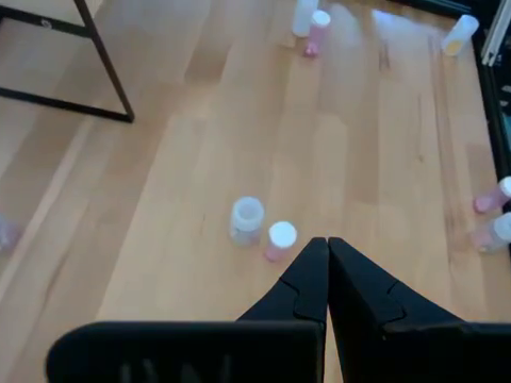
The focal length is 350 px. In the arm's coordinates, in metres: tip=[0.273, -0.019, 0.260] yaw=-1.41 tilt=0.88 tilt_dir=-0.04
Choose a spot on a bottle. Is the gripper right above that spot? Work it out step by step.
Bottle: at (504, 229)
Going straight down, the gripper lands at: (245, 343)
Error right in the image ≈ 0.288 m
Error up in the image ≈ 0.122 m
Image right, in the arm's axes = (cos(yaw), sin(yaw)) = (cos(-1.41), sin(-1.41)) = (0.160, -0.987)
Image up, in the arm's axes = (-sin(yaw), cos(yaw)) = (0.987, 0.160)
Move = error right × image right + error up × image up = 0.288 × (0.160, -0.987) + 0.122 × (0.987, 0.160) = (0.166, -0.265) m
Target = tip + move = (0.273, -0.019) + (0.166, -0.265) = (0.439, -0.284) m
Distance to move = √(0.166² + (-0.265)²) = 0.313 m
Lined up (within 0.02 m)? 0.313 ≥ 0.02, so no
